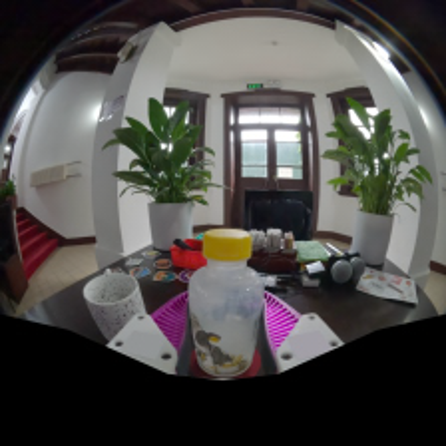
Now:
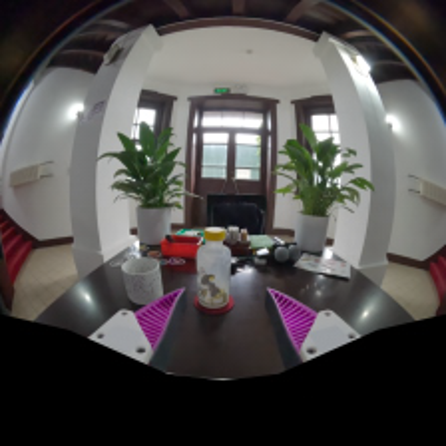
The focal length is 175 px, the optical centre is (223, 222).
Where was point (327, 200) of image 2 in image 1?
[390, 193]
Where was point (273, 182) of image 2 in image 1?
[317, 180]
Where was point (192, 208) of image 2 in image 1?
[232, 208]
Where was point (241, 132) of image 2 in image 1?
[280, 128]
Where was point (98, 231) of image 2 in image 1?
[120, 232]
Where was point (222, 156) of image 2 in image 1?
[262, 154]
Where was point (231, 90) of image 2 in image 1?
[265, 85]
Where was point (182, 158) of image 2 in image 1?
[219, 156]
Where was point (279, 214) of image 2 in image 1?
[323, 215]
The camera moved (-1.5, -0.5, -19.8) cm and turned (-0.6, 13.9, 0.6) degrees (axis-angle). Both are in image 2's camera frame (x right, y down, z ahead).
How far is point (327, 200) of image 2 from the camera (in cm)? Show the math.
Match in image 1: (390, 193)
Lens distortion: too large to triangulate
Estimated depth ≈ 66.1 cm
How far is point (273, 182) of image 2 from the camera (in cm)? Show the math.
Match in image 1: (317, 180)
Lens distortion: too large to triangulate
Estimated depth ≈ 349.4 cm
